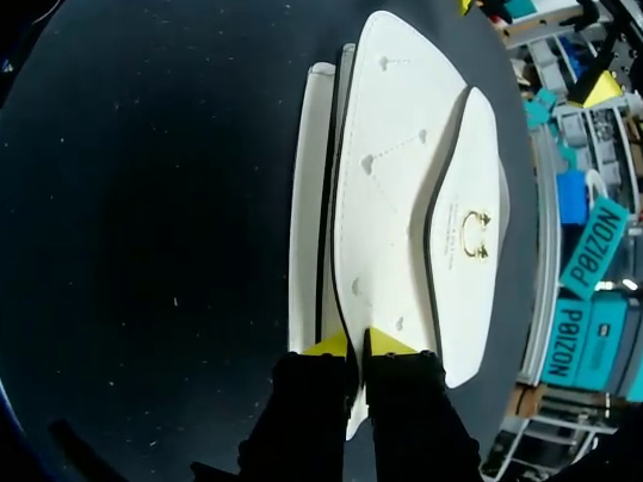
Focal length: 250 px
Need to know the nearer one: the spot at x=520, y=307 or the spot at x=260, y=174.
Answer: spot at x=260, y=174
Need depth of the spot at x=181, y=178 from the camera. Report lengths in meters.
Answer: 0.097
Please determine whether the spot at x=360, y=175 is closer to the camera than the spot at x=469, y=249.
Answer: Yes.
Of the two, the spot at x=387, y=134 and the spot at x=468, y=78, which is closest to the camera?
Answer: spot at x=387, y=134
